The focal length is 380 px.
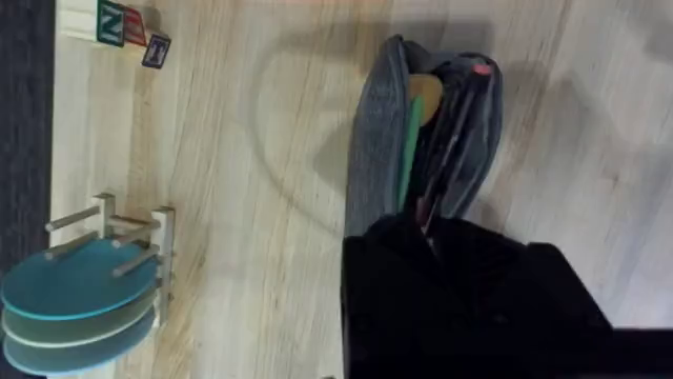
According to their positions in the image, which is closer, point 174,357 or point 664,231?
point 664,231

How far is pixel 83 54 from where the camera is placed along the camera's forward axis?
1.213 feet

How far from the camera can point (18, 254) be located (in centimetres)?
149.2

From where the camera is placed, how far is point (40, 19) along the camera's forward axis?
4.170 ft

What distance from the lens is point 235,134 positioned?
0.36 metres

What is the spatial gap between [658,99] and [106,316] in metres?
0.48

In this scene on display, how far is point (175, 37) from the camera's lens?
1.156 feet

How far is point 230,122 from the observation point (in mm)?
360

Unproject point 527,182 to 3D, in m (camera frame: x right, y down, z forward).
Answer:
(0.167, -0.009, 0.330)

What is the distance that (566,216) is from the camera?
0.33 metres

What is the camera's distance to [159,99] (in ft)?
1.20

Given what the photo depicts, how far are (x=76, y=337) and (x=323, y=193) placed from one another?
23.1 centimetres

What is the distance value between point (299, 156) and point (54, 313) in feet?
0.75

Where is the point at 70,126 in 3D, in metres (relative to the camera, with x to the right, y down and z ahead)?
(-0.266, -0.067, 0.387)

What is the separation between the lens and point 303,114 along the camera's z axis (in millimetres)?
348

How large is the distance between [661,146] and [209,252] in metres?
0.41

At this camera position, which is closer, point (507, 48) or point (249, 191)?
point (507, 48)

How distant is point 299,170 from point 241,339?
19.4 cm

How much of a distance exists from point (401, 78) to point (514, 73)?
0.12 metres

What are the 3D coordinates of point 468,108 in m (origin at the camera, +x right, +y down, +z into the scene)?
(0.095, -0.059, 0.269)

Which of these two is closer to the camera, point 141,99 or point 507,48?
point 507,48

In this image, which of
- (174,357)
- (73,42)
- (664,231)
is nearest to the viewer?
(664,231)

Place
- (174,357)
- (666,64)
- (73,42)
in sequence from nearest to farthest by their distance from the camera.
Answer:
(666,64) → (73,42) → (174,357)
